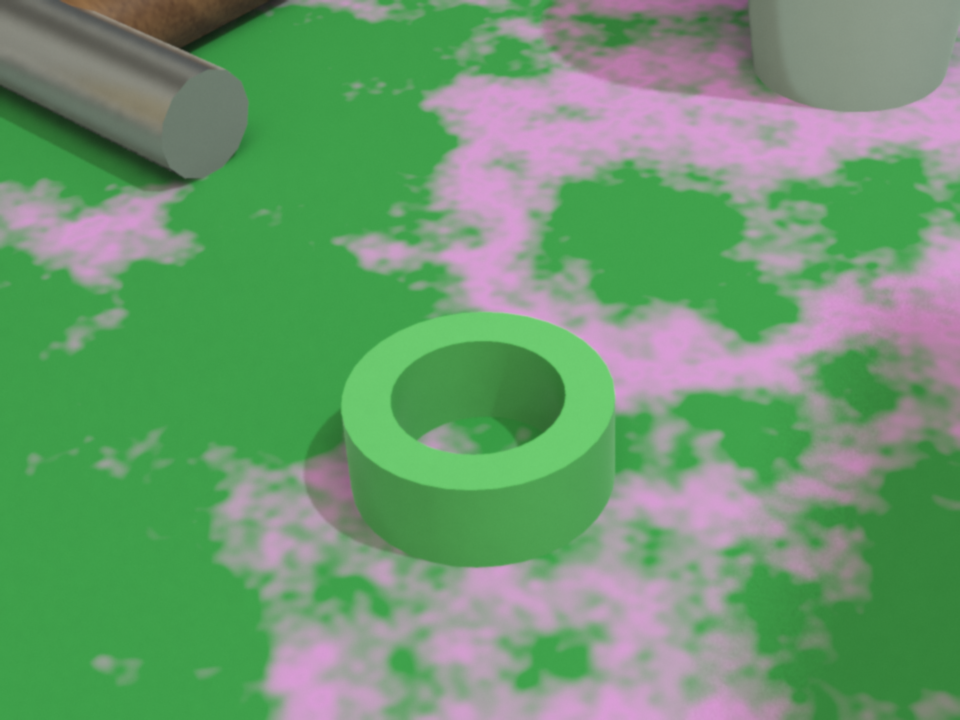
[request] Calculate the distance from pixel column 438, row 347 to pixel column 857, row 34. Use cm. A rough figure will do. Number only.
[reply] 14
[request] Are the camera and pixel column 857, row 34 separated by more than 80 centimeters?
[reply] No
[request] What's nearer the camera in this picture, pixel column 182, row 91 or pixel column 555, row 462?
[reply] pixel column 555, row 462
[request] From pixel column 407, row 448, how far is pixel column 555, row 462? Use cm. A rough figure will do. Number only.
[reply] 3
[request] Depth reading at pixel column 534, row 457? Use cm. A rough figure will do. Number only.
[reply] 31
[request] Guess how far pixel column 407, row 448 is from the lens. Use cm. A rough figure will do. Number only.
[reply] 31
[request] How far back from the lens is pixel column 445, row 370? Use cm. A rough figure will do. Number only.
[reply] 33
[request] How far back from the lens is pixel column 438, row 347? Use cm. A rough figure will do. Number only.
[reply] 33
